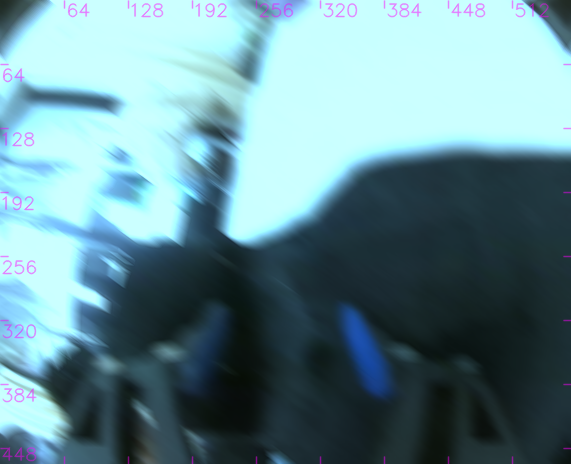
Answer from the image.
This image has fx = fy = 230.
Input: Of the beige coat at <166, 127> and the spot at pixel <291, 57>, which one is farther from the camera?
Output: the beige coat at <166, 127>
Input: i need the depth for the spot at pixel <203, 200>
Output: 163.2 cm
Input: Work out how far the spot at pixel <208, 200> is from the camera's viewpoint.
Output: 167.8 cm
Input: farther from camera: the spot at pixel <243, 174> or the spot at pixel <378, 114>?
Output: the spot at pixel <243, 174>
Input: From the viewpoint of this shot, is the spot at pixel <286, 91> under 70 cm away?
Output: yes
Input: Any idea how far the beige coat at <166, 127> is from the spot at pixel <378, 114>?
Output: 118.0 cm
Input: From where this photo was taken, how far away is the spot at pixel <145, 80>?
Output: 109.2 cm
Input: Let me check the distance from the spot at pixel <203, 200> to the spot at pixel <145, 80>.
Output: 104.3 cm
